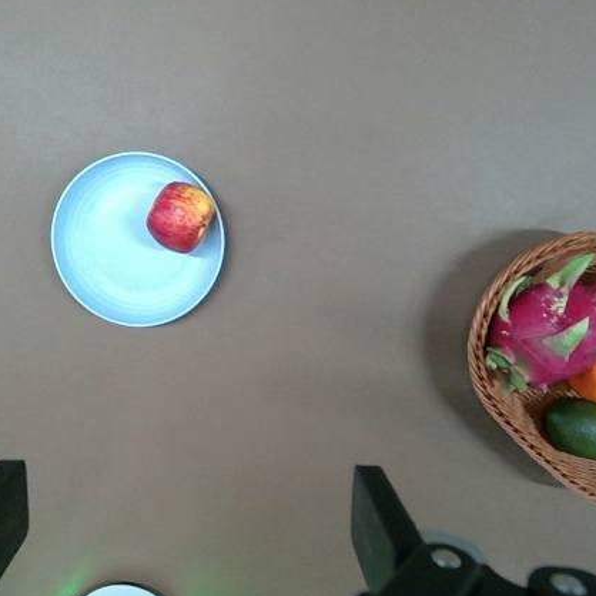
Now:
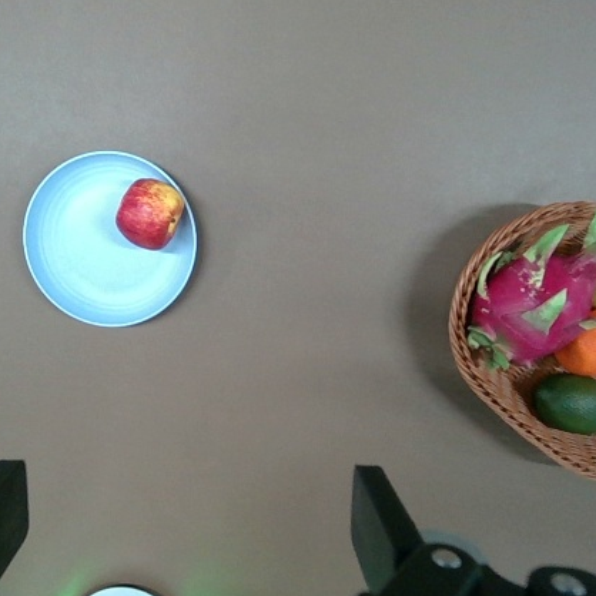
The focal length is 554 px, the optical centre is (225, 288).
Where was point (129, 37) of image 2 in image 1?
[169, 41]
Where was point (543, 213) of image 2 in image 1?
[568, 241]
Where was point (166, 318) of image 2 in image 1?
[188, 321]
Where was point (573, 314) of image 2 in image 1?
[593, 342]
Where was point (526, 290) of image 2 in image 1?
[548, 315]
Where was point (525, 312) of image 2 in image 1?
[546, 338]
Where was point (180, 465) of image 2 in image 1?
[190, 467]
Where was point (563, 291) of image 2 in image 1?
[586, 319]
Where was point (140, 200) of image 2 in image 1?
[173, 203]
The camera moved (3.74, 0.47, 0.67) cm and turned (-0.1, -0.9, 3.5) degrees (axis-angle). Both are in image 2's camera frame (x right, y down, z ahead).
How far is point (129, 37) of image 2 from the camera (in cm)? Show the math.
Same point in image 1: (169, 41)
Lens distortion: small
Without the rotation = (169, 41) rotated by (0.1, 0.9, -3.5) degrees = (163, 44)
Parallax in x = 163 - 129 = 34 px
Pixels from centre = 163 - 225 = -62 px
Depth = (focal length * move right - pixels from centre * move ahead) / parallax = (554 * 3.74 - (-62) * 0.67) / 34 = (2071.96 - (-41.54)) / 34 = 2113.5 / 34 = 62.2 cm
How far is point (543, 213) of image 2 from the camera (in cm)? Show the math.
Same point in image 1: (568, 241)
Lens distortion: small
Without the rotation = (568, 241) rotated by (0.1, 0.9, -3.5) degrees = (577, 218)
Parallax in x = 577 - 543 = 34 px
Pixels from centre = 577 - 225 = 352 px
Depth = (focal length * move right - pixels from centre * move ahead) / parallax = (554 * 3.74 - 352 * 0.67) / 34 = (2071.96 - 235.84) / 34 = 1836.12 / 34 = 54.0 cm
